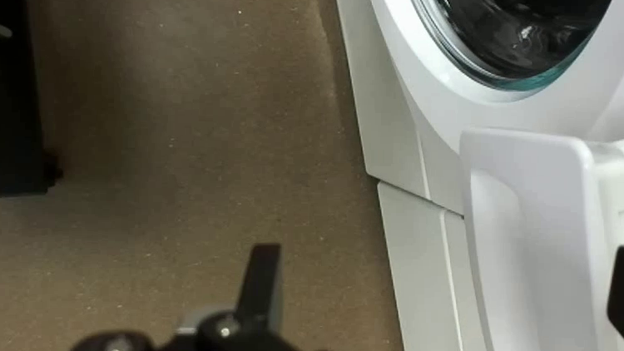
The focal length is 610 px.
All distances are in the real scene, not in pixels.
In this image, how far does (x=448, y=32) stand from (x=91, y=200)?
1.937ft

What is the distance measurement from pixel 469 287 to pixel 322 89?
1.332 ft

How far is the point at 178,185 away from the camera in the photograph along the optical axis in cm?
93.3

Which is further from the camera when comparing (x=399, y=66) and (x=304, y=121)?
(x=304, y=121)

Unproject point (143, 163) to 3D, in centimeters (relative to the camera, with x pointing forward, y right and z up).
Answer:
(92.0, -25.1, 1.8)

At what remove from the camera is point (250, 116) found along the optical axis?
0.943 meters

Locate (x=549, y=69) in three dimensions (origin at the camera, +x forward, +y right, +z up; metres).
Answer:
(0.420, 0.164, 0.073)

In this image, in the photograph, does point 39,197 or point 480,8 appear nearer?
point 480,8

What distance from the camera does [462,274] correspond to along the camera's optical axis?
70.9cm

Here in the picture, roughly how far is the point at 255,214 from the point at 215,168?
0.094m

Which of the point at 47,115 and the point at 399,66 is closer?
the point at 399,66

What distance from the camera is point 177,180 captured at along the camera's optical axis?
93.2 centimetres

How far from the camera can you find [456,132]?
0.520m

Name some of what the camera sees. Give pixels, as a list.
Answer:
- detergent tray [541,272]

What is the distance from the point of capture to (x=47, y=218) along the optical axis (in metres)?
0.902

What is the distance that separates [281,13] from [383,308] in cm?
50.7

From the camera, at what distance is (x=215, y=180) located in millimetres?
943

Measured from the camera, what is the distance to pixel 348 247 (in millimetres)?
1000
